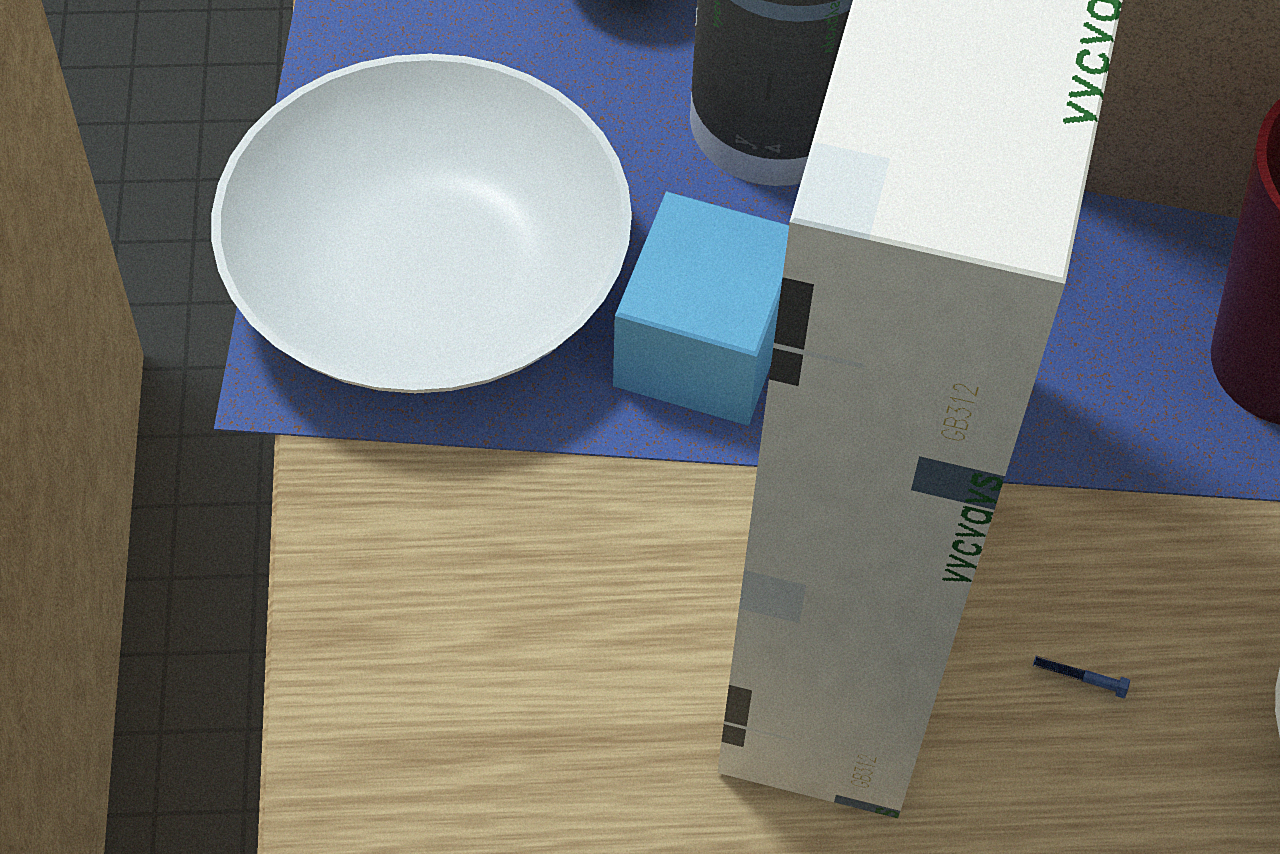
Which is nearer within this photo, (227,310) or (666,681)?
(666,681)

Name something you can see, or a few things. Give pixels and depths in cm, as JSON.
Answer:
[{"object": "box", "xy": [903, 373], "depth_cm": 49.6}, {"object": "bowl", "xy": [421, 222], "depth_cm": 80.0}]

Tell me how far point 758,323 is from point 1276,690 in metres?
0.195

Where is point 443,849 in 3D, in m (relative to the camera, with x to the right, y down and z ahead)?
(-0.059, 0.126, 0.685)

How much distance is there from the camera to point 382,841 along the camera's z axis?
685 mm

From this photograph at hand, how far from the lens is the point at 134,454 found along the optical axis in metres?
1.507

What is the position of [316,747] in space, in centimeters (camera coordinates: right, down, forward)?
(-9.9, 9.8, 70.1)

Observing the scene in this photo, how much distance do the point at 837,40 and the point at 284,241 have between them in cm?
20.0

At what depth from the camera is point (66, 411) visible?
1.292 metres

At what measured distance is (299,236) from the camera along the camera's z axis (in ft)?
2.596

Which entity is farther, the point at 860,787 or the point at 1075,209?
the point at 860,787

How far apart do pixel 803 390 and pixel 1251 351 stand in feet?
0.933

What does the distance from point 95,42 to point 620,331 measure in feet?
3.498

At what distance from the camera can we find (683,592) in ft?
2.402

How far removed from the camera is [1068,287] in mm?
797

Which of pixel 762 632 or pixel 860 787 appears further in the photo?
pixel 860 787

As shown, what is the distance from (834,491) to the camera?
544 mm

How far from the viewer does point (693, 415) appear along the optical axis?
766 mm
